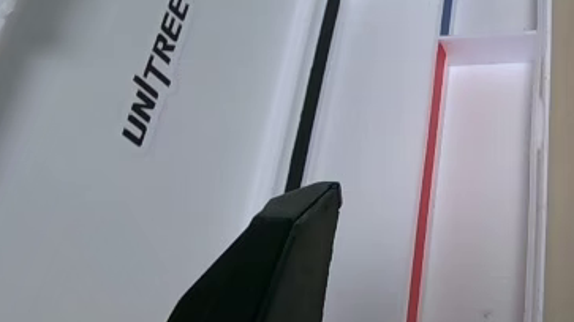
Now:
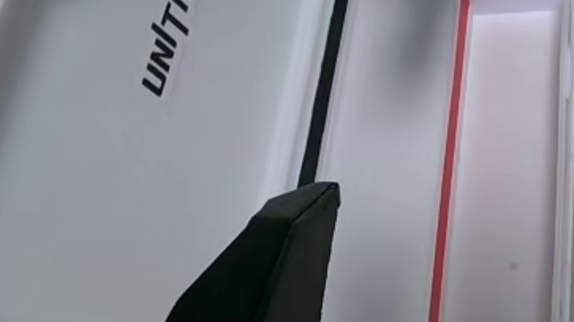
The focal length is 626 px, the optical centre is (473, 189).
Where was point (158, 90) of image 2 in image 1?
[139, 141]
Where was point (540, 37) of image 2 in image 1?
[513, 89]
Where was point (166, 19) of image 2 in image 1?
[149, 71]
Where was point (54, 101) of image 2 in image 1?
[33, 154]
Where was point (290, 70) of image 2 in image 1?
[270, 119]
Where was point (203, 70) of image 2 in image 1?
[183, 121]
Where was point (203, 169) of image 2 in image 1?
[180, 218]
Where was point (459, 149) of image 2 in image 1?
[434, 197]
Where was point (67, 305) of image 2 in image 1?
out of view
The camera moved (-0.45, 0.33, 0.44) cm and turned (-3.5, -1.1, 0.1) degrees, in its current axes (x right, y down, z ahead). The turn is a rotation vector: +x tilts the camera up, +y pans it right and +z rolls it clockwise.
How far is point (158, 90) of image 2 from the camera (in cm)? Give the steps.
Match in image 1: (139, 141)
Lens distortion: small
Corrected for the turn = (139, 141) rotated by (3.5, 1.1, -0.1) degrees = (152, 104)
Disparity in y = 104 - 90 = 14 px
Pixels from centre = 104 - 189 = -85 px
Depth = (focal length * move down - pixels from centre * move ahead) / disparity = (626 * 0.33 - (-85) * 0.44) / 14 = (206.58 - (-37.4)) / 14 = 243.98 / 14 = 17.4 cm
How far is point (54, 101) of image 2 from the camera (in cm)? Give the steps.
Match in image 1: (33, 154)
Lens distortion: small
Corrected for the turn = (33, 154) rotated by (3.5, 1.1, -0.1) degrees = (48, 117)
Disparity in y = 117 - 101 = 16 px
Pixels from centre = 117 - 189 = -72 px
Depth = (focal length * move down - pixels from centre * move ahead) / disparity = (626 * 0.33 - (-72) * 0.44) / 16 = (206.58 - (-31.68)) / 16 = 238.26 / 16 = 14.9 cm
